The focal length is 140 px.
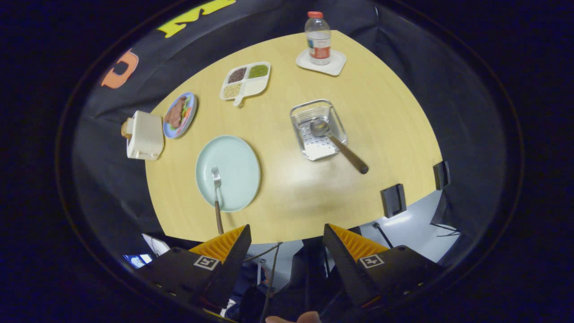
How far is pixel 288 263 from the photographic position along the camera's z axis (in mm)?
926

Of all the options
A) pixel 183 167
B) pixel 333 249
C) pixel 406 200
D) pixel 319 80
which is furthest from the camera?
pixel 183 167

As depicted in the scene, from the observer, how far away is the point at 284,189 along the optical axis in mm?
312

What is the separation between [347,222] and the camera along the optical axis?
277mm

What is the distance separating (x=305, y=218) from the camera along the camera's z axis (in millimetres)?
296

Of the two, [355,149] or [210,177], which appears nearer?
[355,149]

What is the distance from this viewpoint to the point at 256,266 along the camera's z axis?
35.59 inches

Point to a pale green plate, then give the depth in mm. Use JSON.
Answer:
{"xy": [235, 161], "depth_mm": 336}

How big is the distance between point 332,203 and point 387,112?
293 mm

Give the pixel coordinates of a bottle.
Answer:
(319, 38)

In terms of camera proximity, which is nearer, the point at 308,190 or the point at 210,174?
the point at 308,190

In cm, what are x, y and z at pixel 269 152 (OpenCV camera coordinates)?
(-5.0, -3.1, 32.8)

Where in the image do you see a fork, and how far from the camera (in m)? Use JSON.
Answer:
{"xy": [217, 193], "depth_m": 0.339}

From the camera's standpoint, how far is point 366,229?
888 mm

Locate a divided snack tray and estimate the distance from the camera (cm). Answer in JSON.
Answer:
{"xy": [246, 80], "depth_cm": 34.9}

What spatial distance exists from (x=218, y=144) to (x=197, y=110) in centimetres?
21.6

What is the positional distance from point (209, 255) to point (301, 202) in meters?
0.246

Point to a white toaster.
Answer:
[144,135]

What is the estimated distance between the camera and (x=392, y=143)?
0.277m

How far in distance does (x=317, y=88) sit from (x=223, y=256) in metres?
0.410

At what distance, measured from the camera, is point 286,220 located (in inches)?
11.92

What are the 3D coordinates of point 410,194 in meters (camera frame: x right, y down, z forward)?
(0.290, 0.083, 0.254)

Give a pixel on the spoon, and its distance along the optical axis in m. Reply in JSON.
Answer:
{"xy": [334, 142], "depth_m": 0.207}
